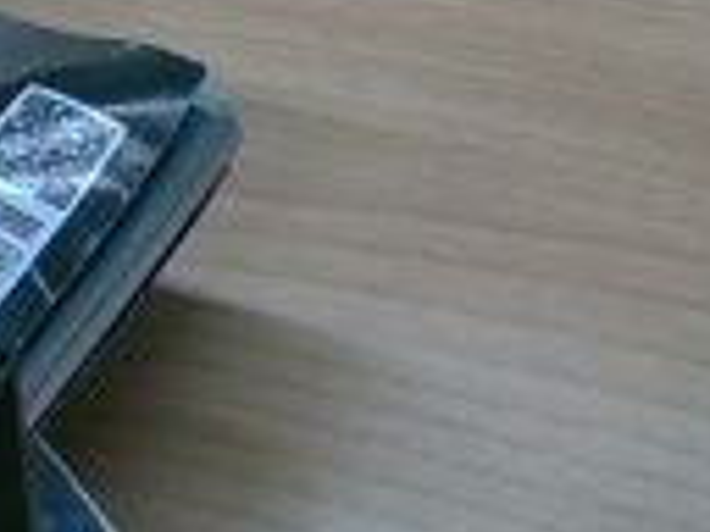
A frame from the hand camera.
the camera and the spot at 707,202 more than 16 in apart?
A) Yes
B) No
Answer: B
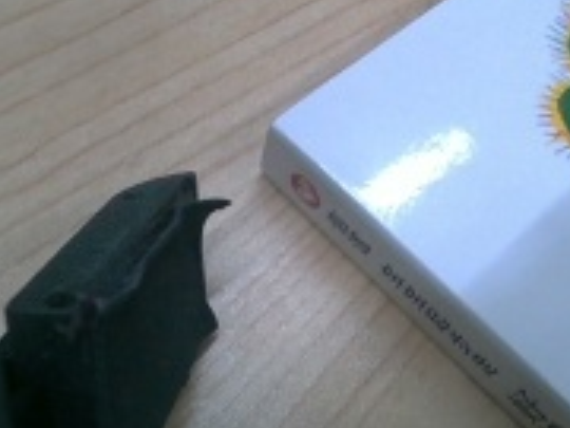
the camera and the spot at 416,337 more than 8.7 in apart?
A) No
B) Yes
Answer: A
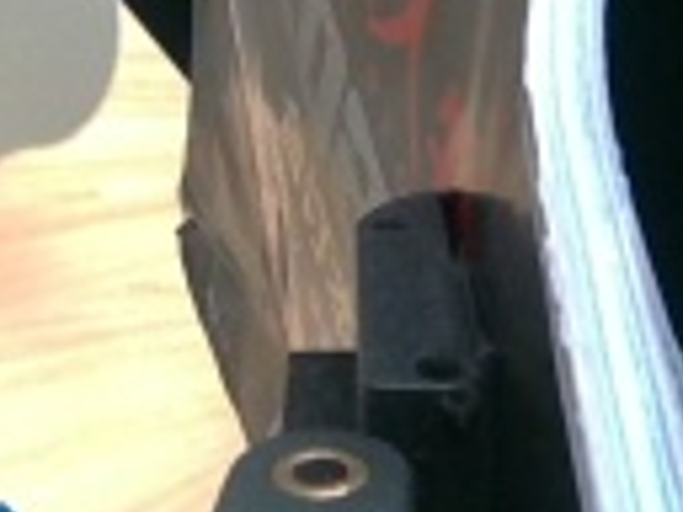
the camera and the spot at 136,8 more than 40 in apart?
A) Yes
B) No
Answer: A
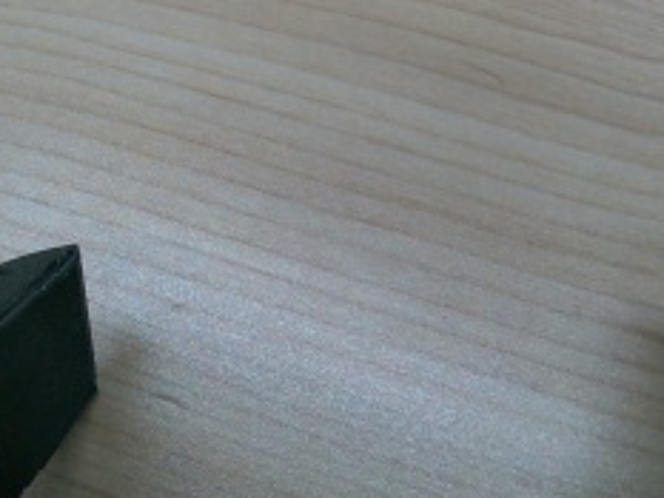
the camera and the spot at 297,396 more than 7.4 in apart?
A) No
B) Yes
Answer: A
